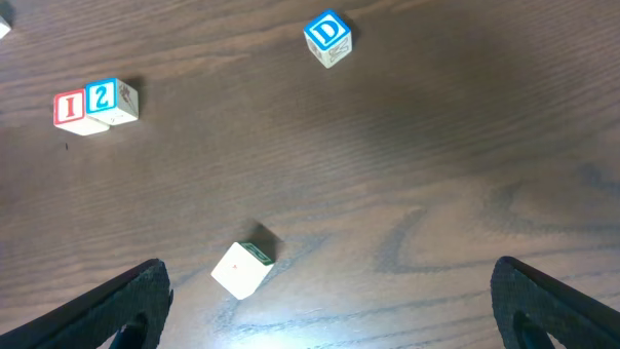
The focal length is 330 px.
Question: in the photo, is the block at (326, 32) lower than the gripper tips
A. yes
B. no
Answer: B

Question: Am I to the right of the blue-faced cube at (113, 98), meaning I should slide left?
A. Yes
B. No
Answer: A

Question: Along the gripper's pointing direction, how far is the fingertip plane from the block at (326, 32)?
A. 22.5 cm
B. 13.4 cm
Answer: A

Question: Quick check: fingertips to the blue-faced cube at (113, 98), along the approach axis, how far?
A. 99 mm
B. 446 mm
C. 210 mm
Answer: C

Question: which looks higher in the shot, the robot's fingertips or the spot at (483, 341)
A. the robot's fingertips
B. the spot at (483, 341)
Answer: A

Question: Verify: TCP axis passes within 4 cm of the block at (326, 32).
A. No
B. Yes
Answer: A

